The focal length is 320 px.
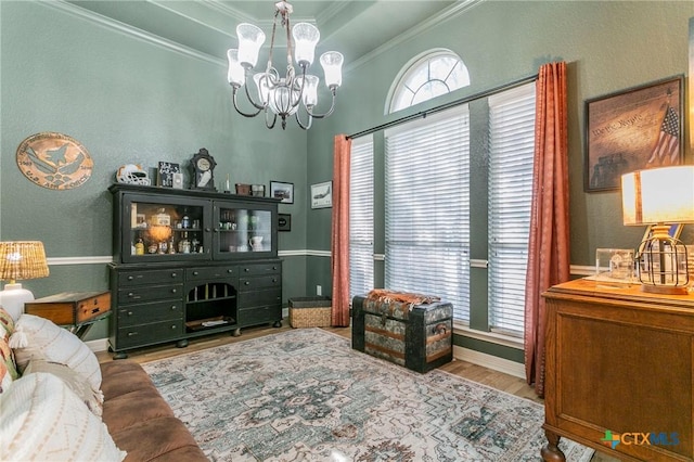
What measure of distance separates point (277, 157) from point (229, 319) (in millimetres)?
2337

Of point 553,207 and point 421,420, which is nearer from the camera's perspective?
point 421,420

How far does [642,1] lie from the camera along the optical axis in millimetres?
2145

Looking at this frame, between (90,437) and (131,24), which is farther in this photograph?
(131,24)

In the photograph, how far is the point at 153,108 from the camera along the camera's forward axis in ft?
12.1

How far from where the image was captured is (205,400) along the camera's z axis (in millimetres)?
2297

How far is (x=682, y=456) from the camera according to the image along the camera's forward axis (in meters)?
1.32

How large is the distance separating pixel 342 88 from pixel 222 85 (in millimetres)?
1584

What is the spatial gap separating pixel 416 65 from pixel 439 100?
2.06ft

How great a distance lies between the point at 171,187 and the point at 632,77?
428 cm

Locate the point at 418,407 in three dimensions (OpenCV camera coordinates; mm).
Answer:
(485, 1202, 2188)

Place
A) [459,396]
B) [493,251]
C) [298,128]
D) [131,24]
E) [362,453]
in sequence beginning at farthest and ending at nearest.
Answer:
[298,128], [131,24], [493,251], [459,396], [362,453]

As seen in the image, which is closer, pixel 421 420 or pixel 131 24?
pixel 421 420

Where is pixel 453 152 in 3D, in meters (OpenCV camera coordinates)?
(1.06, -0.78, 3.19)

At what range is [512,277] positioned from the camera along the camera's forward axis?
9.14 feet

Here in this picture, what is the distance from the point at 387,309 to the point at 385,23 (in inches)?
117

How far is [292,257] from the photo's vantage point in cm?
491

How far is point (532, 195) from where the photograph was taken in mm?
2508

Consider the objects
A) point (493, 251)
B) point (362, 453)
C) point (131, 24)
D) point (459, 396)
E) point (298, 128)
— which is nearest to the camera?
point (362, 453)

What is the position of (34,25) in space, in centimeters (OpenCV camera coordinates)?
(-298, -196, 306)

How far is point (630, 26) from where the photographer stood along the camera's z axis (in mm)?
2188

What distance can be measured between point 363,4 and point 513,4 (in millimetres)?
1394

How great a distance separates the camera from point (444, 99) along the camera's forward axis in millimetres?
3252
